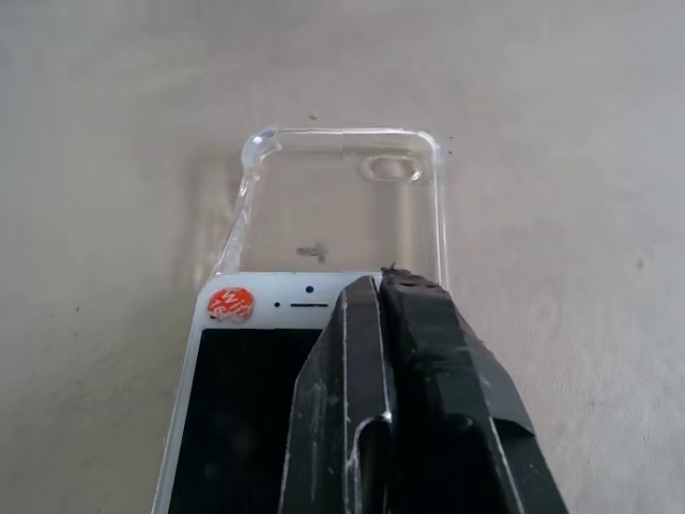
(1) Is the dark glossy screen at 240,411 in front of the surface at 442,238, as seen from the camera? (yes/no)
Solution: Yes.
